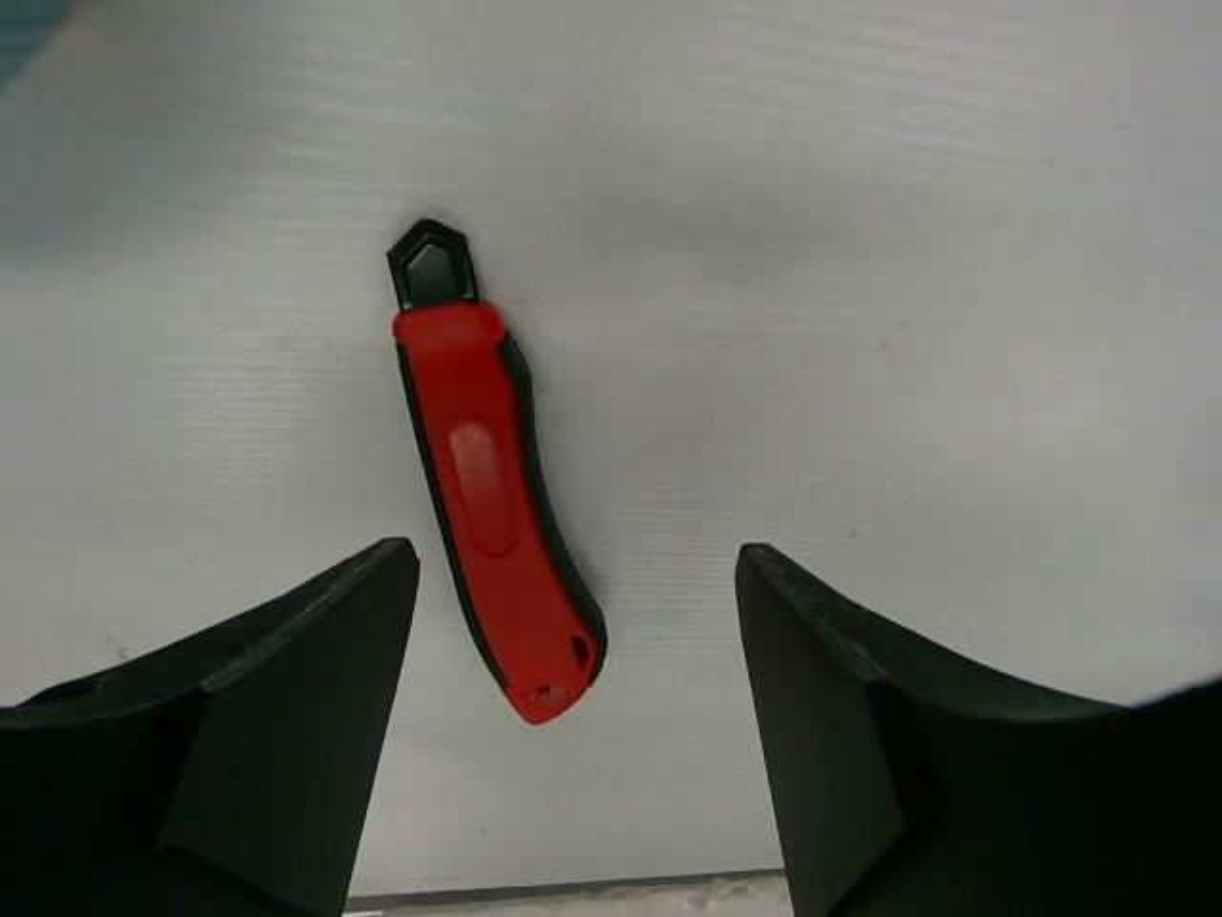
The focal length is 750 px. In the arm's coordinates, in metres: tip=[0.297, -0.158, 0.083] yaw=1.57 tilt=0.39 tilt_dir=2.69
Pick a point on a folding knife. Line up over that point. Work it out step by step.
Folding knife: pixel (493, 512)
Spot straight below the gripper: (542, 407)
Offset right in the image ≈ -0.016 m
Offset up in the image ≈ -0.021 m
Image right, in the arm's axes = (cos(yaw), sin(yaw)) = (cos(1.57), sin(1.57)) = (0.001, 1.000)
Image up, in the arm's axes = (-sin(yaw), cos(yaw)) = (-1.000, 0.001)
Move = offset right × image right + offset up × image up = -0.016 × (0.001, 1.000) + (-0.021) × (-1.000, 0.001) = (0.021, -0.016) m
New position = tip + move = (0.297, -0.158) + (0.021, -0.016) = (0.318, -0.174) m
Distance to move = √(0.021² + (-0.016)²) = 0.026 m
Lined up before moving (within 0.02 m)? 0.026 ≥ 0.02, so no
